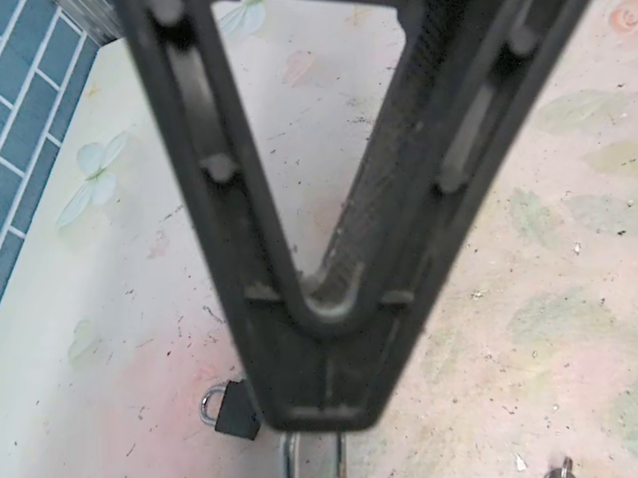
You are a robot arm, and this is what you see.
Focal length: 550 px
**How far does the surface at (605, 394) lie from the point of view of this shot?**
264 millimetres

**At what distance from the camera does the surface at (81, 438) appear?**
434 millimetres

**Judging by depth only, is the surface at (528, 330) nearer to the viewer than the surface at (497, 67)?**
No

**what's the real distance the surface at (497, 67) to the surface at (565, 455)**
252 millimetres

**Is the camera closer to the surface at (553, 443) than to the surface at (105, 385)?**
Yes

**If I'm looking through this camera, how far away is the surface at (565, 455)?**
261 millimetres

